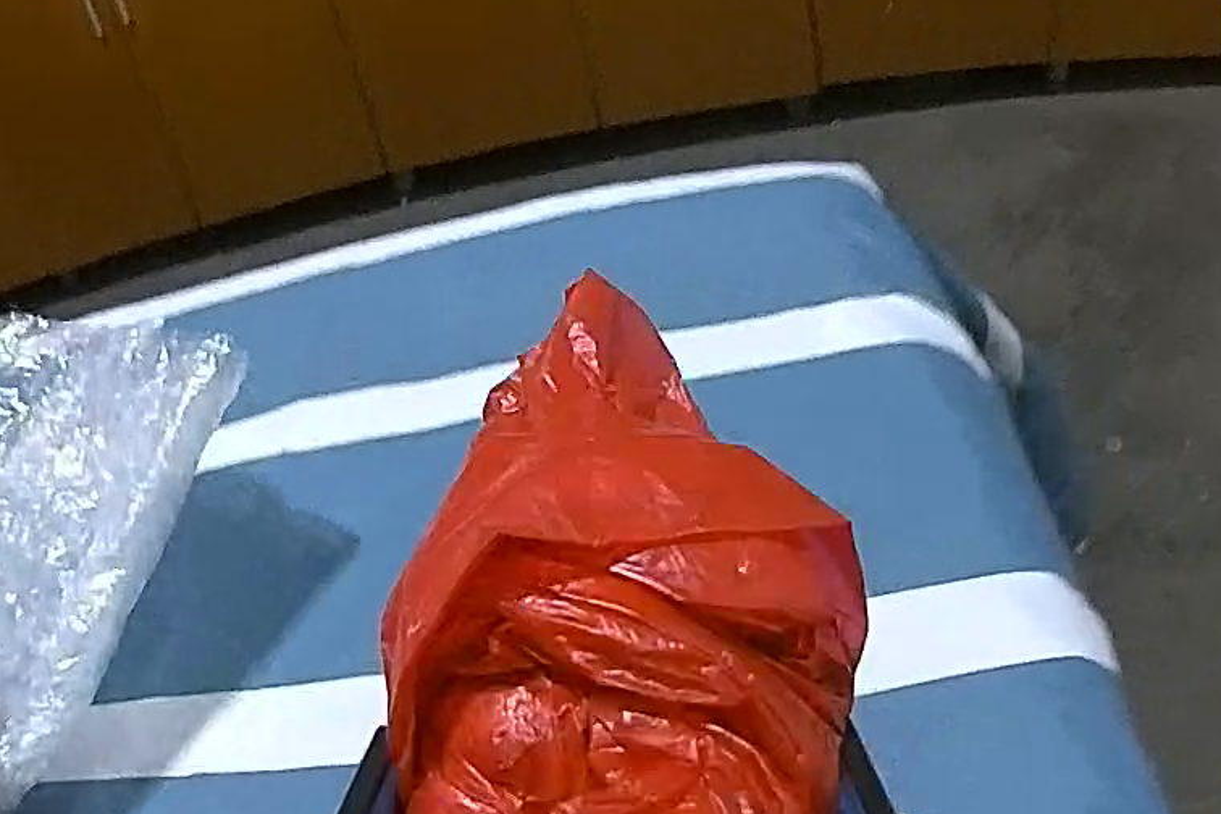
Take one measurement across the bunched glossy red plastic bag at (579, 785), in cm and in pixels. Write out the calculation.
Actual size ≈ 4.8 cm
Edge pixels: (400, 778), (837, 796)
Apparent size = √((837 − 400)² + (796 − 778)²) = 437 px
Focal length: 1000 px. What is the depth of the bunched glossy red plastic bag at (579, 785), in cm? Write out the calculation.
Distance = focal length × actual size ÷ apparent size = 1000 × 4.8 ÷ 437 = 11.0 cm
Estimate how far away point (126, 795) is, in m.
0.24
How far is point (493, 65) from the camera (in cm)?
151.2
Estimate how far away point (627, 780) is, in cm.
9.8
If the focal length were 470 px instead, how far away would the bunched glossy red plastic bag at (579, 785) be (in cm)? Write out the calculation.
Distance = focal length × actual size ÷ apparent size = 470 × 4.8 ÷ 437 = 5.2 cm
